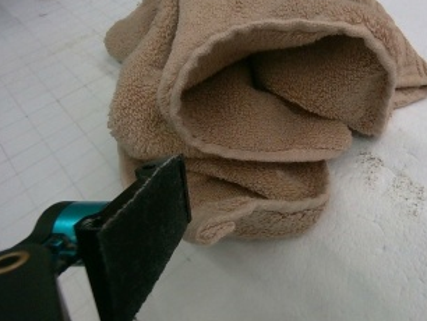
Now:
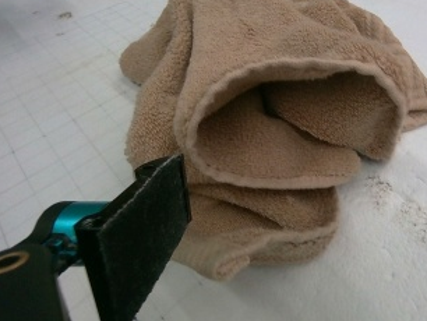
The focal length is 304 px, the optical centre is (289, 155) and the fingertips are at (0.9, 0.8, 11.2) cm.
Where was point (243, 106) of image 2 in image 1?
[231, 78]
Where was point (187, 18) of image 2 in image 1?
out of view
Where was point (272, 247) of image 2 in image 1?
[260, 217]
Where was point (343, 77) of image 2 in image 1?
[333, 43]
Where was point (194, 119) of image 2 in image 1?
[177, 84]
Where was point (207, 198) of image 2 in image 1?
[195, 174]
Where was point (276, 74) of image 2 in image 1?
[263, 39]
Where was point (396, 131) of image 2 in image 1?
[387, 102]
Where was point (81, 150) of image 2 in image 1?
[65, 130]
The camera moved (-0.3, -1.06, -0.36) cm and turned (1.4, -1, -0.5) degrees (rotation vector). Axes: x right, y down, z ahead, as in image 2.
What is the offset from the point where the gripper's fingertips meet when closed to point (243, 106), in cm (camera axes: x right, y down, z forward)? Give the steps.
In image 1: (231, 78)
Lens distortion: small
Corrected for the turn = (231, 78) rotated by (-1.4, 1, 0.5) degrees = (237, 86)
Shift in y = 86 - 106 = -20 px
Pixels from centre = 86 - 155 = -69 px
Depth = (focal length × move down - pixels from centre × move ahead) / shift = (304 × (-1.06) - (-69) × (-0.36)) / (-20) = (-322.24 - 24.84) / (-20) = -347.08 / (-20) = 17.4 cm
Right of the camera = (x - centre x) × depth / focal length = (243 - 289) × 17.4 / 304 = -2.6 cm
Down from the camera = (y - centre y) × depth / focal length = (106 - 155) × 17.4 / 304 = -2.8 cm
Offset = (right, down, depth) - fingertips = (-2.6, -2.8, 17.4) - (0.9, 0.8, 11.2) = (-3.5, -3.6, 6.2) cm
Between the fingers? no
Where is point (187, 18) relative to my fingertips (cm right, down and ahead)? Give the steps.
In image 1: out of view, so can't triangulate
Depth ≈ 21.5 cm
Right of the camera = (x - centre x) × depth / focal length = (187 - 289) × 21.5 / 304 = -7.2 cm
Down from the camera = (y - centre y) × depth / focal length = (18 - 155) × 21.5 / 304 = -9.7 cm
Offset = (right, down, depth) - fingertips = (-7.2, -9.7, 21.5) - (0.9, 0.8, 11.2) = (-8.1, -10.5, 10.3) cm
Between the fingers? no
